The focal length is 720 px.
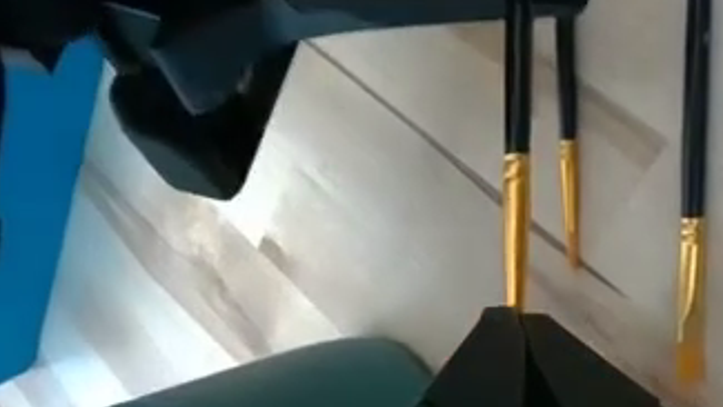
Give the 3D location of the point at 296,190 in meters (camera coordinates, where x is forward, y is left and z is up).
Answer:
(0.275, 0.023, 0.005)

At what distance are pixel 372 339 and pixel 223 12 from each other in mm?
154

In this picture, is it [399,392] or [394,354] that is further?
[394,354]

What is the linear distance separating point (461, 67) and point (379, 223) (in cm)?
6.3

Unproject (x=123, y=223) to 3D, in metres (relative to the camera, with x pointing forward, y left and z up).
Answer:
(0.353, 0.110, -0.010)

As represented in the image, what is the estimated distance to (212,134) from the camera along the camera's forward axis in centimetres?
18.0

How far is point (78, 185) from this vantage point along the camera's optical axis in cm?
37.2

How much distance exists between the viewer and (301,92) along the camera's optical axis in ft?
0.868

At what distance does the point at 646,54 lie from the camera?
182mm

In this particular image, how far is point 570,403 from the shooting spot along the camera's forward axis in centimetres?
7.3

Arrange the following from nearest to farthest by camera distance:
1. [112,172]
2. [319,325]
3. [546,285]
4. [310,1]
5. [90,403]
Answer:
1. [310,1]
2. [546,285]
3. [319,325]
4. [112,172]
5. [90,403]

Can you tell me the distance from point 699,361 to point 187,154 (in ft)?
0.471

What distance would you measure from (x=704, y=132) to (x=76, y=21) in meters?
0.144

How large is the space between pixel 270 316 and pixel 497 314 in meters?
0.205

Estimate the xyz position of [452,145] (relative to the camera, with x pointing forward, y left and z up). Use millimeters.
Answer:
(227, -29, 18)

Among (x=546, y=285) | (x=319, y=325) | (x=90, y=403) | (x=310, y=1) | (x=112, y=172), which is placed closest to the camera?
(x=310, y=1)

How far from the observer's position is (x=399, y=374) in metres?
0.233

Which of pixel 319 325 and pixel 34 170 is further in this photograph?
pixel 34 170

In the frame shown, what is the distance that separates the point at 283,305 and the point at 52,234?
0.157 m

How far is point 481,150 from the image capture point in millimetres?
220

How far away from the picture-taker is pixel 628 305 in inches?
7.78

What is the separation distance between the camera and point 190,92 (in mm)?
141

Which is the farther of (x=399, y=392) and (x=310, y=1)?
(x=399, y=392)
